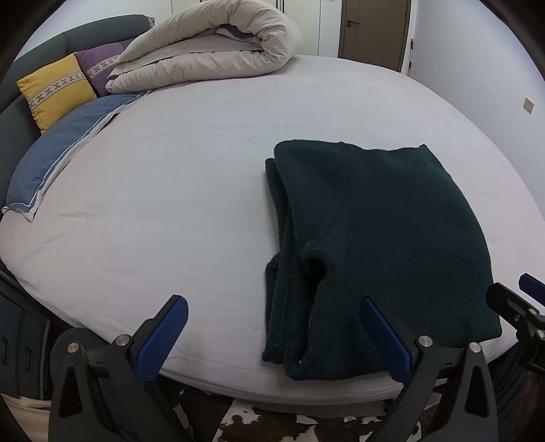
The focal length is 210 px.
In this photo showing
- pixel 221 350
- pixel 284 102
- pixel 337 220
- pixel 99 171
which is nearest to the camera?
pixel 221 350

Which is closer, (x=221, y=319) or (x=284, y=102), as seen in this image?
(x=221, y=319)

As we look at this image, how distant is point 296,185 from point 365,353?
16.0 centimetres

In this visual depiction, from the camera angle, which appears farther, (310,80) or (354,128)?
(310,80)

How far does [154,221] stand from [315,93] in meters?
0.507

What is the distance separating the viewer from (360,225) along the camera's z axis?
18.0 centimetres

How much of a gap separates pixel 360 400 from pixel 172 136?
0.460m

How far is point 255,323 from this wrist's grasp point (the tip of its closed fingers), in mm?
41

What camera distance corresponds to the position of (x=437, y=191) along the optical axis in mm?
190

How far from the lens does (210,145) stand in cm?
30.0

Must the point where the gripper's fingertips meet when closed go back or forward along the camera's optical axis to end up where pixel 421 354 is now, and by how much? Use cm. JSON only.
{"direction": "back", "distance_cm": 7.6}

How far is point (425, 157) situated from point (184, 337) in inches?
14.64

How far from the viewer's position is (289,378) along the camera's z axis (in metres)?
0.126

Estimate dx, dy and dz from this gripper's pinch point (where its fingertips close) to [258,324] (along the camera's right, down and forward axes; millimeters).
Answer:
(-11, 34, 20)

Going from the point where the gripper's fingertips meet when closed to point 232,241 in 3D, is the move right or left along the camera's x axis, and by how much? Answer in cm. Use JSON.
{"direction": "left", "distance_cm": 3.8}

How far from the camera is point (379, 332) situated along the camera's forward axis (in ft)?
0.268

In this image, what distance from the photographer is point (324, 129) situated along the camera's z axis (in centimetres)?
32.4

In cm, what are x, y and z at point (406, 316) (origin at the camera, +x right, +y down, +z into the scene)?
(10.3, 6.2, 12.8)

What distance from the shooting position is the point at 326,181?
8.41 inches

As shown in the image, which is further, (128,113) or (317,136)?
(128,113)

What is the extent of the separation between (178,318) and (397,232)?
189 mm

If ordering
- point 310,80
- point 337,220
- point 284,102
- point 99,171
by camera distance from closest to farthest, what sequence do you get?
point 337,220
point 99,171
point 284,102
point 310,80

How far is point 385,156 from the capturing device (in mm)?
233

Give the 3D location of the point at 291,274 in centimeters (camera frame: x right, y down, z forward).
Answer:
(1.4, 2.9, 15.4)

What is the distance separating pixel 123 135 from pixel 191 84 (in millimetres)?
411

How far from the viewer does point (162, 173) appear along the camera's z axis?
0.263 metres

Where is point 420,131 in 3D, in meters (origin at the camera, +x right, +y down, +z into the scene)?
(0.348, -0.247, 0.356)
